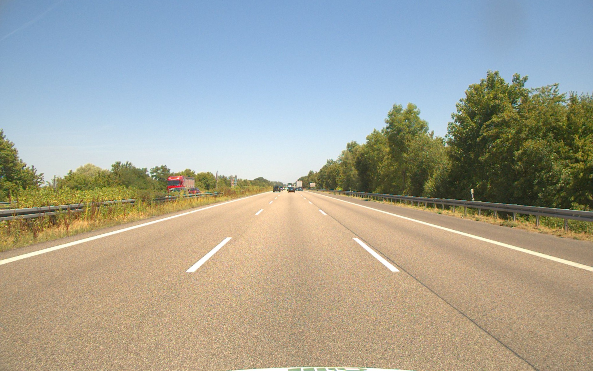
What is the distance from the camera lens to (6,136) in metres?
56.2

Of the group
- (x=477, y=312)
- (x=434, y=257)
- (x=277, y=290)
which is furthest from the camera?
(x=434, y=257)

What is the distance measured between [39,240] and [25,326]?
9.35 m

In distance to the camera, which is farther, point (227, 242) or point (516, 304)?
point (227, 242)

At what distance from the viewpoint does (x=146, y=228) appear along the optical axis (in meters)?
17.7

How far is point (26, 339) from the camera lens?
4918 mm

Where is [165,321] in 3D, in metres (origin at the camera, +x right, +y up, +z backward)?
(-1.53, -1.49, -5.63)

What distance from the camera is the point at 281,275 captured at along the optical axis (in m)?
8.61

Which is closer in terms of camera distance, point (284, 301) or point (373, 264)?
point (284, 301)

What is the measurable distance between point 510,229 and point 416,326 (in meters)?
14.0

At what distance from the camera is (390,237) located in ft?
48.5

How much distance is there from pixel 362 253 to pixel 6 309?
7.15 metres

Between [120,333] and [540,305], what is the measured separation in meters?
5.11

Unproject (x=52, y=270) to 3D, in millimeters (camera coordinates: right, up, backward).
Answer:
(-4500, -1511, -8996)

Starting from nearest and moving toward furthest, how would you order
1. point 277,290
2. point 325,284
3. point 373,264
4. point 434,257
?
point 277,290
point 325,284
point 373,264
point 434,257

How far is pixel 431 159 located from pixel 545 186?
1776cm

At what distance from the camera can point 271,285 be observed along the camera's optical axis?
25.3 feet

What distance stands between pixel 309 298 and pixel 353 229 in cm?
1083

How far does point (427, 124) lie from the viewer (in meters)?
52.2

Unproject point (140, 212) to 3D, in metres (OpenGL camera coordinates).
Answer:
(-7.68, -1.39, -23.80)

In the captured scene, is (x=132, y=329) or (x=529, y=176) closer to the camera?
(x=132, y=329)

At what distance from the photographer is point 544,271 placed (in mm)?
9064

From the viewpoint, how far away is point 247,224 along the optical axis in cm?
1950
